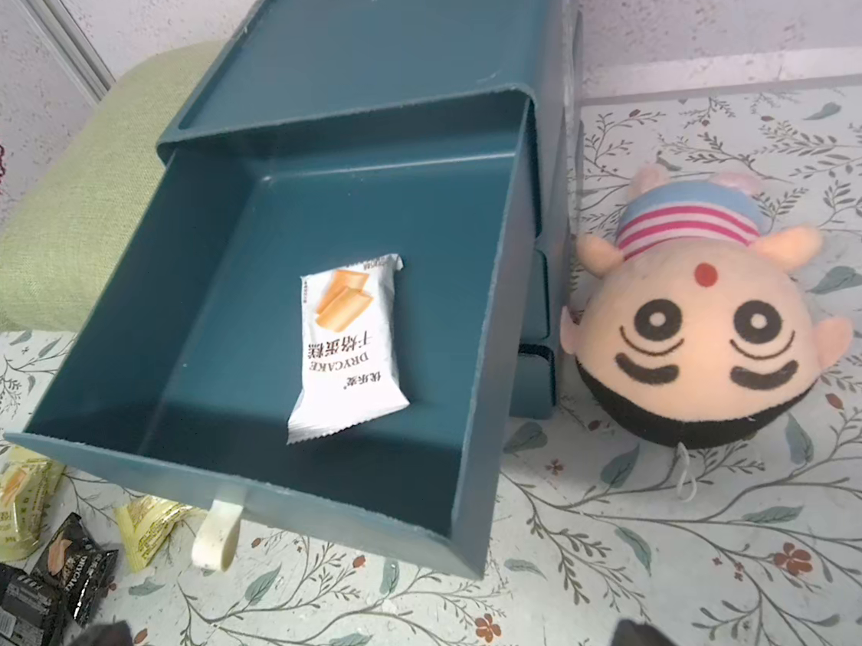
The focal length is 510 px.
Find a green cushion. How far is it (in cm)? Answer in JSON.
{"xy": [73, 224], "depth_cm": 46.0}
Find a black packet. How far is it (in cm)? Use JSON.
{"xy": [21, 598], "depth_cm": 39.5}
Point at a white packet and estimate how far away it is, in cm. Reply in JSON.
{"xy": [349, 368], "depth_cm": 22.1}
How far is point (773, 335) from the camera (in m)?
0.25
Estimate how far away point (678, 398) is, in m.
0.27
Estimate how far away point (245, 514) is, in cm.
20.0
